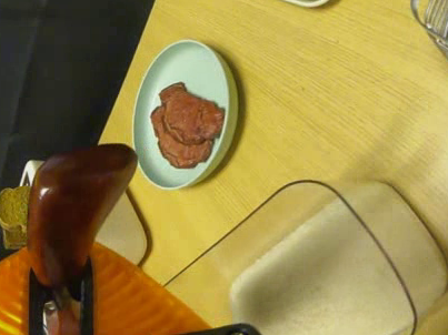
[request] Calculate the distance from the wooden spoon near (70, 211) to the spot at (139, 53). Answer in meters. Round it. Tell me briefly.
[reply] Looks like 0.59 m.
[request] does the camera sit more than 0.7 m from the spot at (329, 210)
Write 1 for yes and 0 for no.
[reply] 0
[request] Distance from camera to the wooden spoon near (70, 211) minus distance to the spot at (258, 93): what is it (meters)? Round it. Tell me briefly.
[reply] Close to -0.31 m.
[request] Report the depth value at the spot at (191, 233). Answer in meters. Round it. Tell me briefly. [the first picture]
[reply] It's about 0.47 m away.
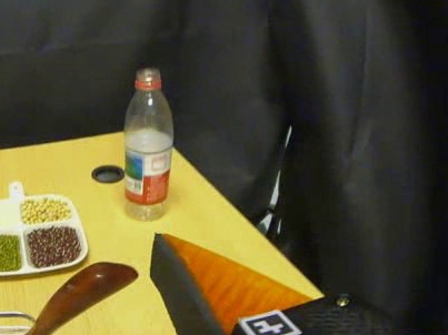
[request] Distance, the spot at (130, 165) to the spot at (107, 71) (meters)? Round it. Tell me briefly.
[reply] Straight line: 0.37 m.
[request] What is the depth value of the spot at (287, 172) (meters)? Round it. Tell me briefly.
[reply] I'd say 0.87 m.
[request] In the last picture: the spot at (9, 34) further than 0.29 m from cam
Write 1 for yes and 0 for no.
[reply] 1
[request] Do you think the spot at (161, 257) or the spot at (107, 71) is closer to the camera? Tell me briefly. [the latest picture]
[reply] The spot at (161, 257) is the nearer one.
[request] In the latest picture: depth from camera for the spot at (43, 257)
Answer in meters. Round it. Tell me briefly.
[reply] 0.37 m, roughly.
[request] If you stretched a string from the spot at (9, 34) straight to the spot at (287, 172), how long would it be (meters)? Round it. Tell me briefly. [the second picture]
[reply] Estimated: 0.72 m.
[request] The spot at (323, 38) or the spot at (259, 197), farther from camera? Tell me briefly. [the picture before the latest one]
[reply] That's the spot at (259, 197).
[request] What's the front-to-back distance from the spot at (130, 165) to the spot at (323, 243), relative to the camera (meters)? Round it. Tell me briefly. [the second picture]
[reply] Looks like 0.37 m.
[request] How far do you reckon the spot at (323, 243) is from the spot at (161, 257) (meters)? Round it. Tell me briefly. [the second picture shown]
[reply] They're about 0.72 m apart.
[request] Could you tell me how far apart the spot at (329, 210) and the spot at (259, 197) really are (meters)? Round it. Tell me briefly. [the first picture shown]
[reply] That's roughly 0.10 m.
